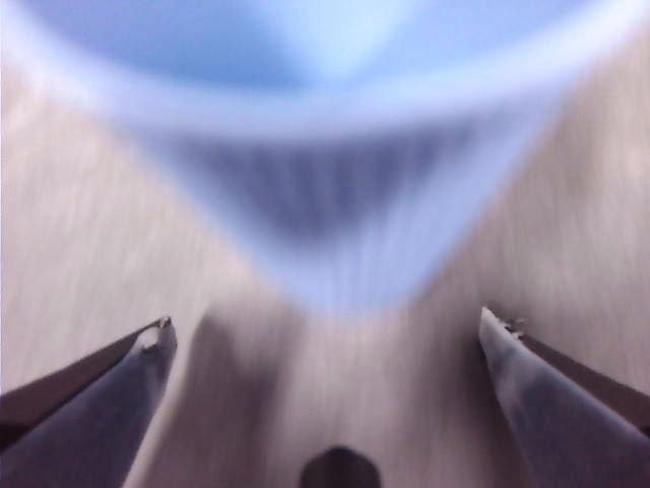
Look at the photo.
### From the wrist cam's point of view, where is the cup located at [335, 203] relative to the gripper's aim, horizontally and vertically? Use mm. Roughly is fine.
1 right, 43 up

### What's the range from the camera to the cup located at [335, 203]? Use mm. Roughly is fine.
105

